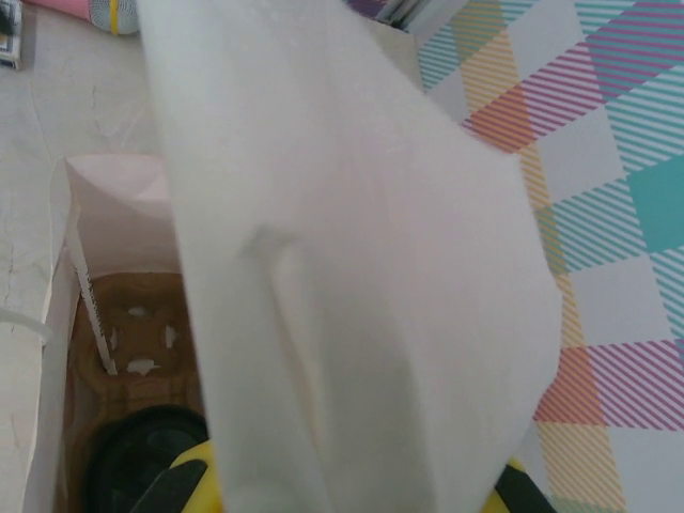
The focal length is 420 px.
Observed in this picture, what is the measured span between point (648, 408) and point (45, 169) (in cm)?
64.6

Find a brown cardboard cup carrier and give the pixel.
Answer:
(128, 321)

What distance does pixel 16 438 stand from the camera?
1.097 ft

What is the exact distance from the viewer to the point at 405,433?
0.205 ft

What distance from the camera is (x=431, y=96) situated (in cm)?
70.3

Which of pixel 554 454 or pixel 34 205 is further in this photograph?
pixel 554 454

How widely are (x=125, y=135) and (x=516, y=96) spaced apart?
1.615ft

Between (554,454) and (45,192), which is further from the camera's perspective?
(554,454)

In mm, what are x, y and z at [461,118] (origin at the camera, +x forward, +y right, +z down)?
(648, 192, -216)

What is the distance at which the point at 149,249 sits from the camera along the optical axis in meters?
0.30

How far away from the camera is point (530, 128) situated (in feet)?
1.80

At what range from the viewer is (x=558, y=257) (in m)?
0.51

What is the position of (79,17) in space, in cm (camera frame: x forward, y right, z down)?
(43.2, -26.7, -24.9)

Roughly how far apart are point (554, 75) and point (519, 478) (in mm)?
587

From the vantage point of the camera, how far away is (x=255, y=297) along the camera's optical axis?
0.06m

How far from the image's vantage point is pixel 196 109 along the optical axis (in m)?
0.06

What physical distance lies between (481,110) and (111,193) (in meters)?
0.56
